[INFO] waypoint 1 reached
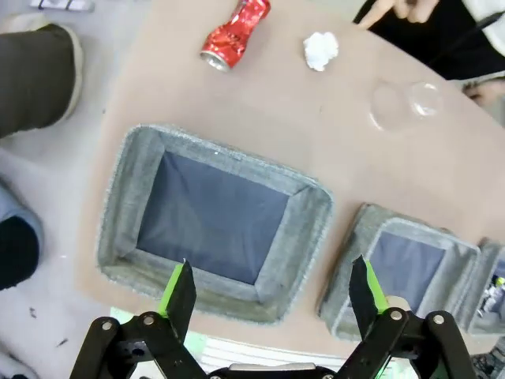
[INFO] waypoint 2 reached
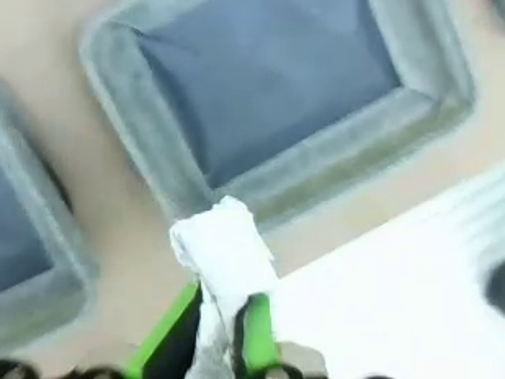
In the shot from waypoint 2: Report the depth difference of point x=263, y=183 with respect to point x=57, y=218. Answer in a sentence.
Measured from the camera, point x=263, y=183 sits behind point x=57, y=218 by 10.0 centimeters.
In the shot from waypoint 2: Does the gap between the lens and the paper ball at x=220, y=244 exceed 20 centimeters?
nope
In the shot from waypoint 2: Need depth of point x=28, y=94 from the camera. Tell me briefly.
The depth of point x=28, y=94 is 48.5 centimeters.
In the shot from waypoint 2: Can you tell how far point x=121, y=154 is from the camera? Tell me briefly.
Measured from the camera, point x=121, y=154 is 51.9 centimeters away.
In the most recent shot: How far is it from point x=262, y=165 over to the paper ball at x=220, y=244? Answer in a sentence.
The straight-line distance between point x=262, y=165 and the paper ball at x=220, y=244 is 38.7 centimeters.
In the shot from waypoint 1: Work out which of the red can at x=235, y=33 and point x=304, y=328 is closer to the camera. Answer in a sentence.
Between the red can at x=235, y=33 and point x=304, y=328, the one more in the foreground is the red can at x=235, y=33.
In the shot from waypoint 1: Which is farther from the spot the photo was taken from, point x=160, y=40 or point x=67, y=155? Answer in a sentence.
Out of point x=160, y=40 and point x=67, y=155, the one further from the camera is point x=67, y=155.
